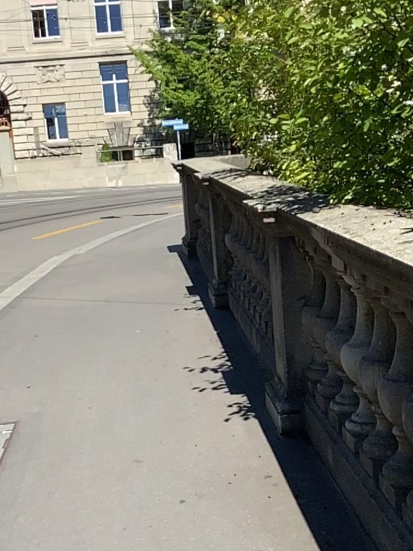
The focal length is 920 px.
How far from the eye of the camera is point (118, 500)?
3585 millimetres

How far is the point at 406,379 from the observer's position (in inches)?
112

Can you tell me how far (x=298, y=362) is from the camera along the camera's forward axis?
412cm

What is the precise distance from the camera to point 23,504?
3.62m

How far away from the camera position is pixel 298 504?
11.2 feet

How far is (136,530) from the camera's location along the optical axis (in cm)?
329

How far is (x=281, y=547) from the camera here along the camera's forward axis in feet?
10.1
